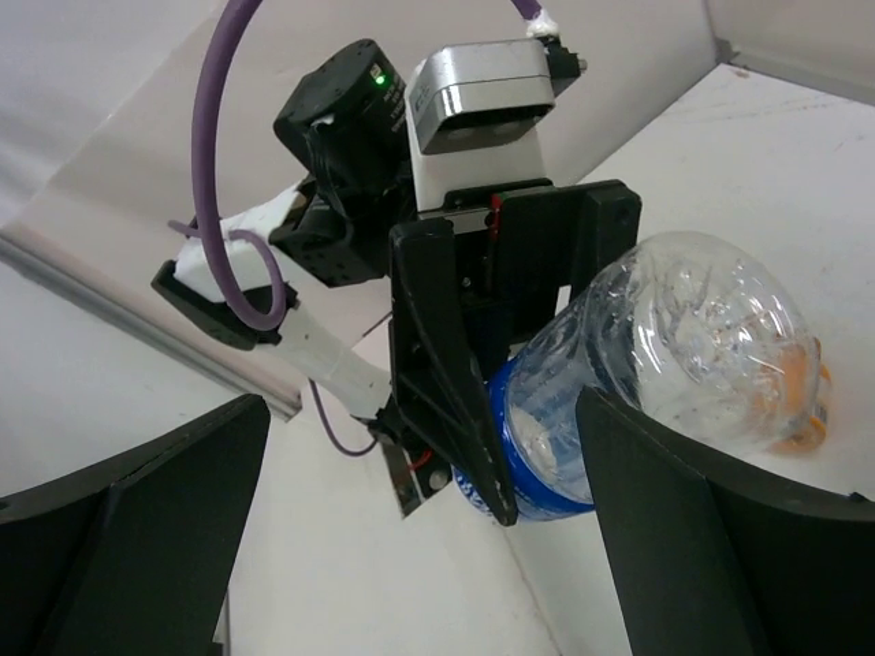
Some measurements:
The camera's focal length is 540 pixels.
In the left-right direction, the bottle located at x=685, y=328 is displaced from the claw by 7.0 cm right.
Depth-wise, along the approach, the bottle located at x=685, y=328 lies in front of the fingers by 1.0 cm.
